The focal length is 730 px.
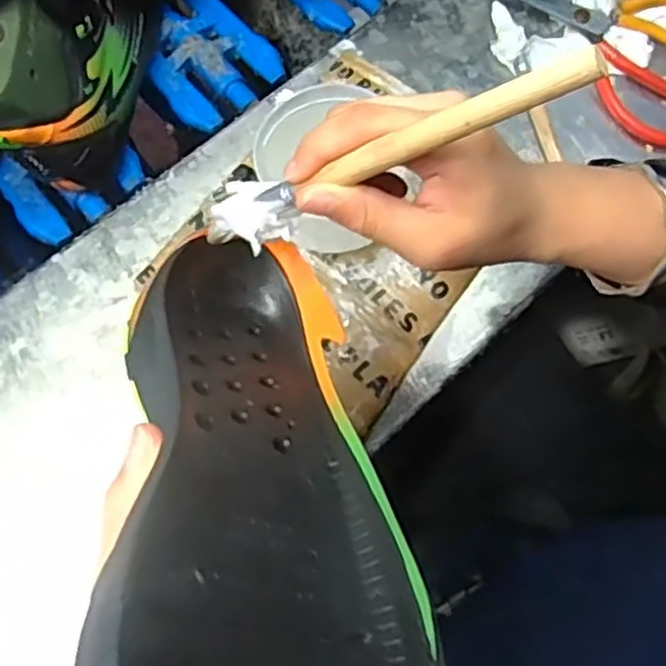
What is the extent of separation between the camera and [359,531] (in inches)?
10.55

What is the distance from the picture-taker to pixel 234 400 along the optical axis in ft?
0.96

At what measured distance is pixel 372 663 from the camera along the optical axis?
235mm

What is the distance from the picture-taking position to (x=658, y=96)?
53.2cm

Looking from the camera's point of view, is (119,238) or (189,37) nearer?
(119,238)

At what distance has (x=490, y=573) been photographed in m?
0.46

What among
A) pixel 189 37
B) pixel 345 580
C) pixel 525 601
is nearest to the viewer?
pixel 345 580

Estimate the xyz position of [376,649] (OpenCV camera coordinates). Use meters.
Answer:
(0.013, 0.089, 0.239)

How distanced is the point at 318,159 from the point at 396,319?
22.6 cm

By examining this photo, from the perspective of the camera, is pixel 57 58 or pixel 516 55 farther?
pixel 516 55

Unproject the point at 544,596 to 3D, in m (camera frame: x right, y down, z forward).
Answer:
(0.100, 0.118, 0.374)

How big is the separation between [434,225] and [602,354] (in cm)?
94.2

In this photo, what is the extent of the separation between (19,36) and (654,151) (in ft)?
1.47

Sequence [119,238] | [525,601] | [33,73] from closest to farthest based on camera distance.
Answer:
[525,601], [33,73], [119,238]

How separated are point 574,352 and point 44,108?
0.89 meters

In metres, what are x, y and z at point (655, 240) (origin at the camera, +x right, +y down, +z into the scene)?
(0.140, -0.042, 0.314)

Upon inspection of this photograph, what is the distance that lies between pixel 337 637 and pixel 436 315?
0.891ft

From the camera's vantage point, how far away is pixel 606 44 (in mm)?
536

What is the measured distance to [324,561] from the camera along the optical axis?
25.6 cm

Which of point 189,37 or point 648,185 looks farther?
point 189,37

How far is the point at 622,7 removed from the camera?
0.53 metres

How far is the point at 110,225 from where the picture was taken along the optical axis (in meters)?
0.51

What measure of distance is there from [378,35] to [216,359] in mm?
348
